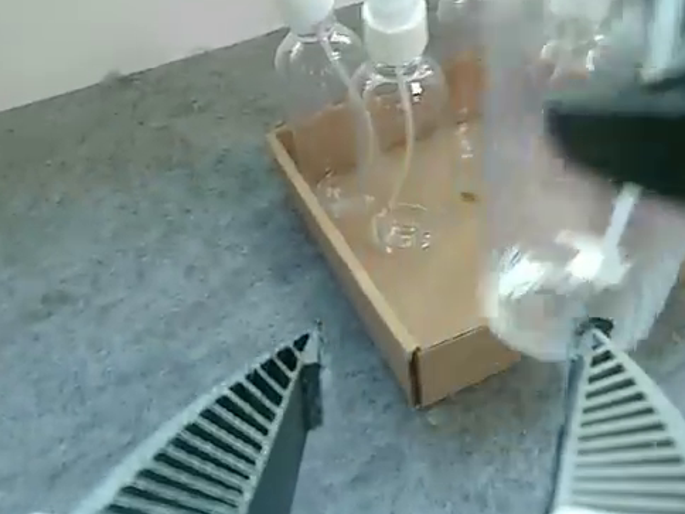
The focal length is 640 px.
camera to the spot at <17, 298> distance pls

12.8 inches

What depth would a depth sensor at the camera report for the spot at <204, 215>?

13.6 inches

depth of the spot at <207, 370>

11.1 inches

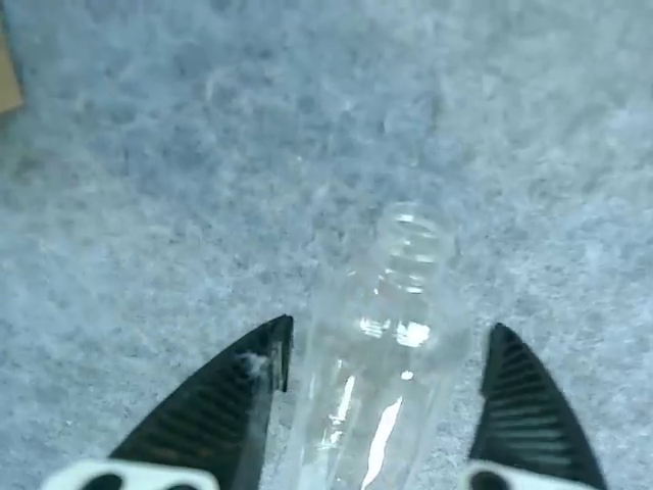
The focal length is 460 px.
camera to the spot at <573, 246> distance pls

5.1 inches

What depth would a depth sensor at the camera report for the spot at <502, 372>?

4.1 inches

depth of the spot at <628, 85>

4.3 inches

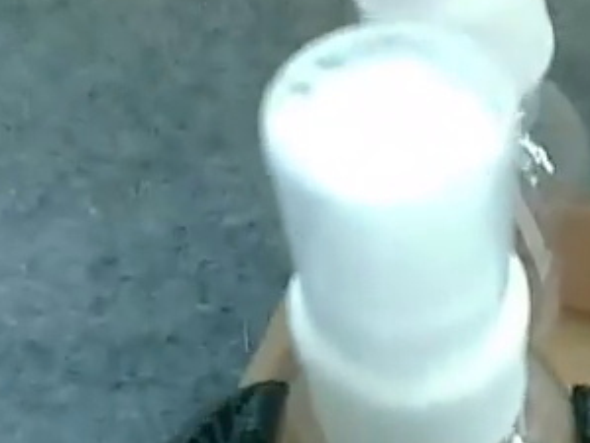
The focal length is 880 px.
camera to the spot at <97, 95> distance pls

10.4 inches

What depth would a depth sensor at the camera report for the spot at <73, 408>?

8.4 inches

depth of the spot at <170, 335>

8.7 inches

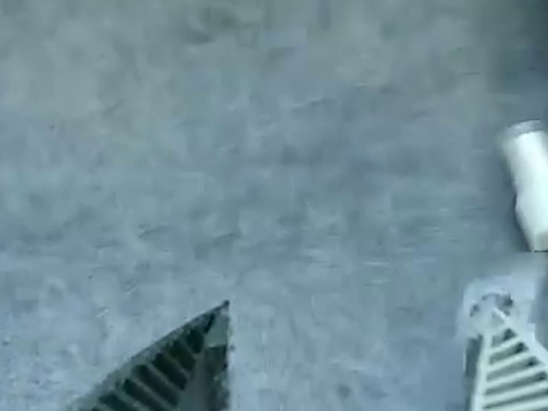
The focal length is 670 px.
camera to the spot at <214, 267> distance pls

9.8 inches

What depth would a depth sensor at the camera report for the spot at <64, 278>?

10.1 inches

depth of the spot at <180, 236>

10.0 inches

